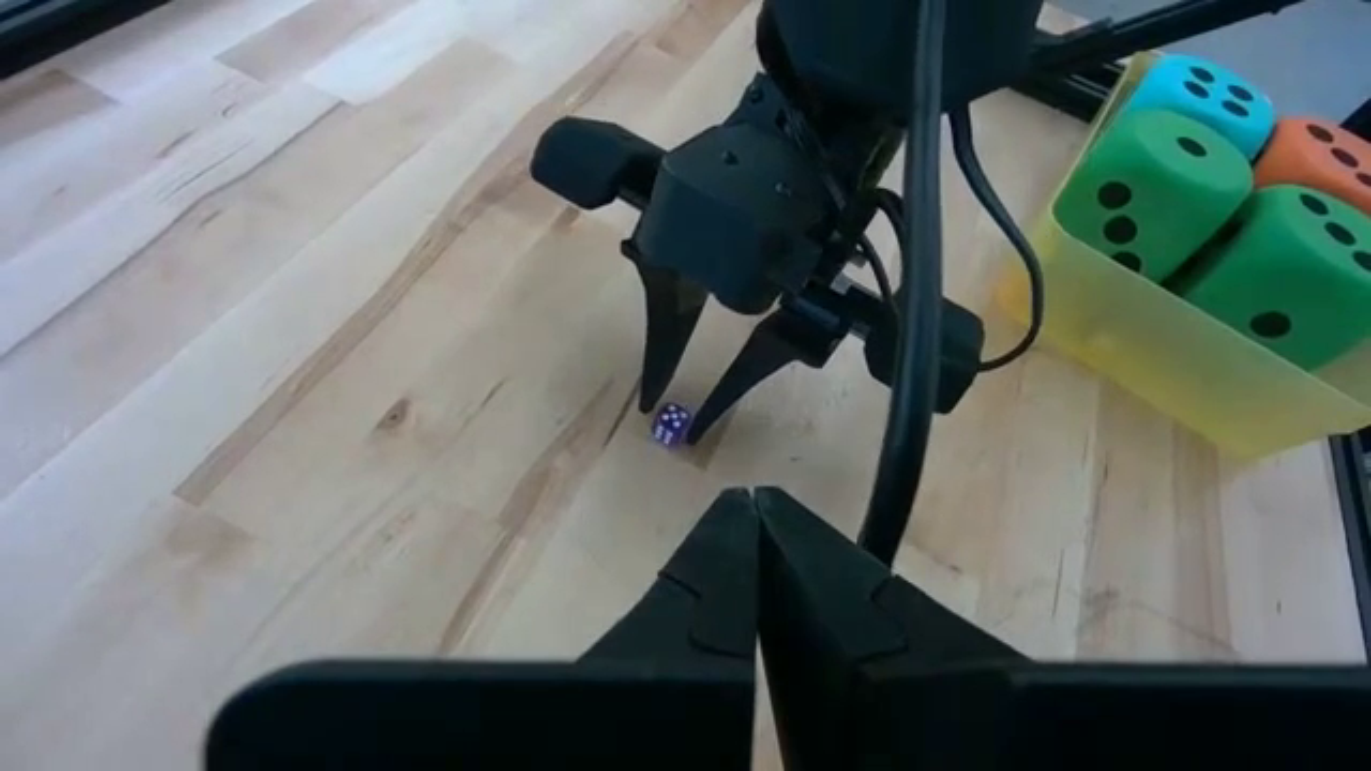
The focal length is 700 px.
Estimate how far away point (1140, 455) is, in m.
0.366
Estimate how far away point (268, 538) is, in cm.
25.6
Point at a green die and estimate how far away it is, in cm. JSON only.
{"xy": [1282, 279], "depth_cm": 36.8}
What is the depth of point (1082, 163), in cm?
40.2
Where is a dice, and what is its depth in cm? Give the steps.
Location: (1159, 185)
Opposite edges: (1093, 145), (1211, 234)
Size in pixels = sqrt((1211 - 1093)^2 + (234 - 145)^2) = 148 px
Physical size: about 8.1 cm
Distance = focal length * physical size / size in pixels = 700 * 8.1 / 148 = 38.3 cm
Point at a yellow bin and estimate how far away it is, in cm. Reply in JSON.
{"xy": [1140, 335], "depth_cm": 36.1}
